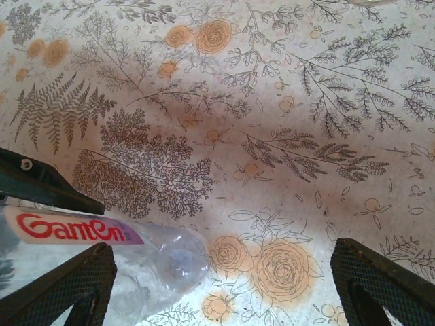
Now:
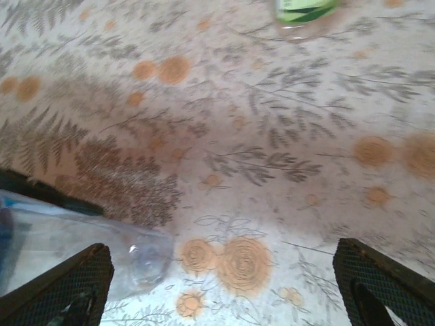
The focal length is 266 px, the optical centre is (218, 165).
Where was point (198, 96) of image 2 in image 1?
[240, 69]
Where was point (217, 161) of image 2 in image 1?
[257, 148]
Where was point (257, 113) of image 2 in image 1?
[311, 94]
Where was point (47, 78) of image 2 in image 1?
[75, 42]
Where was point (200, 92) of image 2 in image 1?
[243, 65]
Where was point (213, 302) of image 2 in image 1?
[243, 309]
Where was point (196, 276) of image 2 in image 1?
[226, 277]
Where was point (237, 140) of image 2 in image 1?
[284, 125]
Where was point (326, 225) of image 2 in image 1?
[388, 237]
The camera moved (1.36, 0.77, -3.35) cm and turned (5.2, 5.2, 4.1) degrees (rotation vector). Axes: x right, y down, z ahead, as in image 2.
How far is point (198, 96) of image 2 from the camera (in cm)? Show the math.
Same point in image 1: (240, 69)
Lens distortion: small
Corrected for the turn = (240, 69) rotated by (-5.2, -5.2, -4.1) degrees = (210, 95)
Parallax in x = 210 - 198 = 12 px
Pixels from centre = 210 - 218 = -8 px
Depth = (focal length × move right - pixels from centre × move ahead) / parallax = (266 × 1.36 - (-8) × (-3.35)) / 12 = (361.76 - 26.8) / 12 = 334.96 / 12 = 27.9 cm
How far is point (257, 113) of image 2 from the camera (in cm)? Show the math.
Same point in image 1: (311, 94)
Lens distortion: small
Corrected for the turn = (311, 94) rotated by (-5.2, -5.2, -4.1) degrees = (279, 116)
Parallax in x = 279 - 257 = 22 px
Pixels from centre = 279 - 218 = 61 px
Depth = (focal length × move right - pixels from centre × move ahead) / parallax = (266 × 1.36 - 61 × (-3.35)) / 22 = (361.76 - (-204.35)) / 22 = 566.11 / 22 = 25.7 cm
